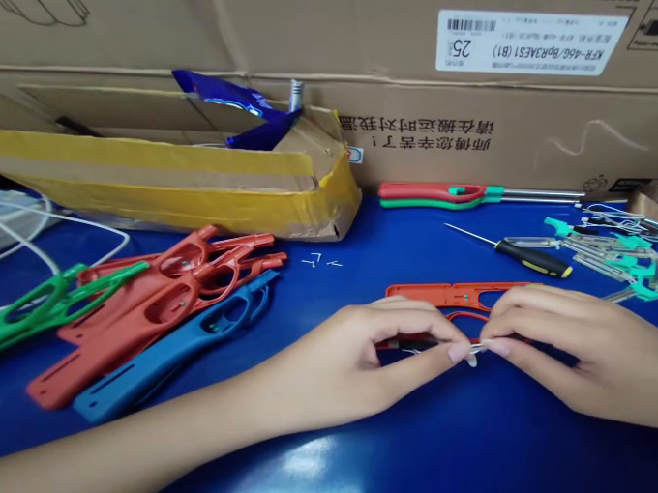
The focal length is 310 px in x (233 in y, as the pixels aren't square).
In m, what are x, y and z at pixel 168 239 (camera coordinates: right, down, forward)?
(-0.165, -0.010, 0.422)

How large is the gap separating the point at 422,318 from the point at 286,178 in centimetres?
18.0

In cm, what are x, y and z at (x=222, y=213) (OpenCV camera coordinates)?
(-9.0, -4.0, 33.4)

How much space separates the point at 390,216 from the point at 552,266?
201mm

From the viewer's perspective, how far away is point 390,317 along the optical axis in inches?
6.94

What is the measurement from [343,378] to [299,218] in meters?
0.199

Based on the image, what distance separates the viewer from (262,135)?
0.267 meters

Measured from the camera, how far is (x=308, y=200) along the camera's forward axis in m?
0.288

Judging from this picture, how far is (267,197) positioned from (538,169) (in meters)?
0.303

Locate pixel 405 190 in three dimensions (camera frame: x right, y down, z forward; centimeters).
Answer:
(9.2, -9.0, 36.6)

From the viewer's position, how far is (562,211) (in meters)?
0.342

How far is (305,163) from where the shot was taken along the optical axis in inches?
9.87

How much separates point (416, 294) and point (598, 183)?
312 mm

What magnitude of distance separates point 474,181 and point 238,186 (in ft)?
0.848

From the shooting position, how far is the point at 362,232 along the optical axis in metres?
0.363

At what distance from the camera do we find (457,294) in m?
0.267

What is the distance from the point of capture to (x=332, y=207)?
31.2 cm

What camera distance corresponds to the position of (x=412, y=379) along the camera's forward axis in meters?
0.159
